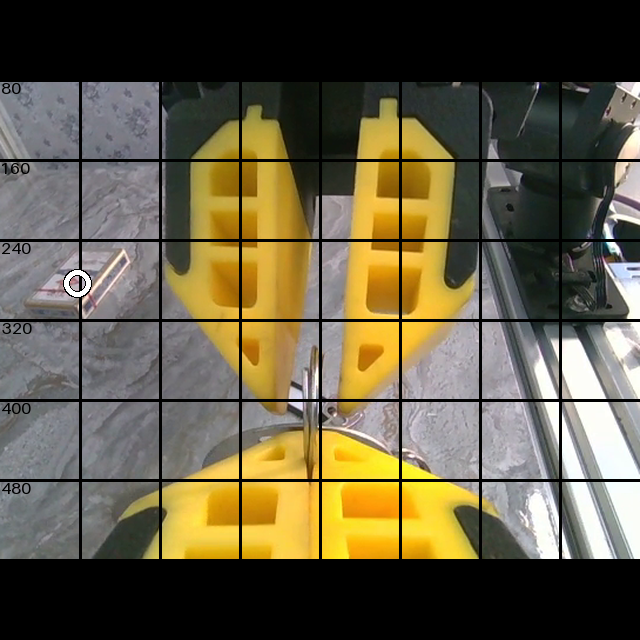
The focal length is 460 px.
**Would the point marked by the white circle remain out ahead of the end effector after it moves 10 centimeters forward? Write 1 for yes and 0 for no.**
1

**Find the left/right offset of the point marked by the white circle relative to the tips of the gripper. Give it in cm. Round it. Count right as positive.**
-21

